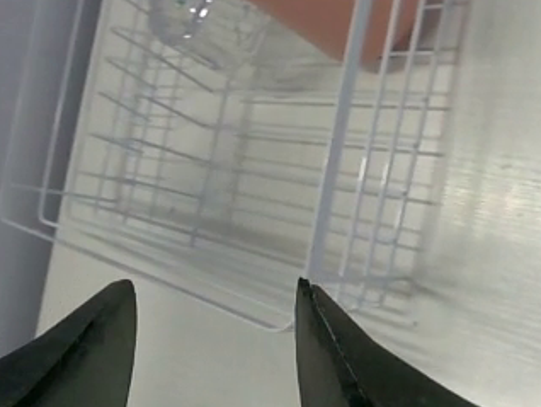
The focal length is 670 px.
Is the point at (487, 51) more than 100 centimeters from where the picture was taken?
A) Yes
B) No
B
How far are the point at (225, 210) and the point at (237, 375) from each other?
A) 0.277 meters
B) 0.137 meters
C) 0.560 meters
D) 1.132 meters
B
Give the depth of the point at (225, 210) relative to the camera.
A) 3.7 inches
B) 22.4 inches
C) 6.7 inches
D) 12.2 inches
B
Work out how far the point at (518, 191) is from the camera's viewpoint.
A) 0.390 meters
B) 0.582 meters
A
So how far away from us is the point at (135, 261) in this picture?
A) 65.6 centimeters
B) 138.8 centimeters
A
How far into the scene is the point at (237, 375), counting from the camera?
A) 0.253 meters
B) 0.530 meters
B
